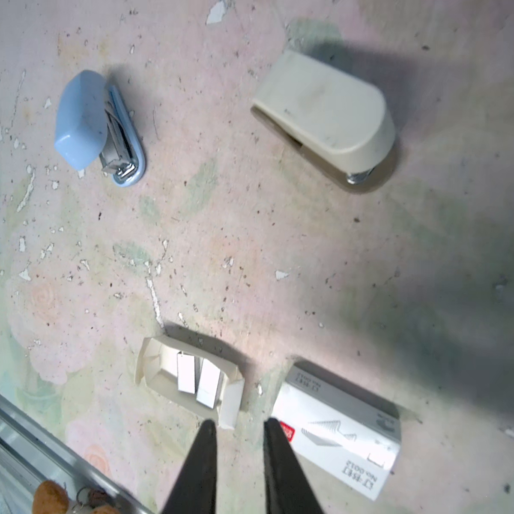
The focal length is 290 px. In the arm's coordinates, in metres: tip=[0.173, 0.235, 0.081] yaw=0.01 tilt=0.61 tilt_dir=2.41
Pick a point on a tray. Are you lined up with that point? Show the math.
Tray: pixel (149, 356)
Going straight down, the gripper lands at: (290, 361)
Offset right in the picture: about -0.086 m
Offset up in the picture: about -0.007 m
Picture right, in the arm's axes = (cos(yaw), sin(yaw)) = (cos(0.01), sin(0.01)) = (1.000, 0.010)
Picture up, in the arm's axes = (-sin(yaw), cos(yaw)) = (-0.010, 1.000)
Move = offset right * picture right + offset up * picture up = -0.086 * (1.000, 0.010) + (-0.007) * (-0.010, 1.000) = (-0.086, -0.008) m
New position = tip + move = (0.173, 0.235) + (-0.086, -0.008) = (0.087, 0.227) m
Length of the move = sqrt((-0.086)^2 + (-0.008)^2) = 0.086 m
Lined up (within 0.02 m)? 0.086 >= 0.02, so no
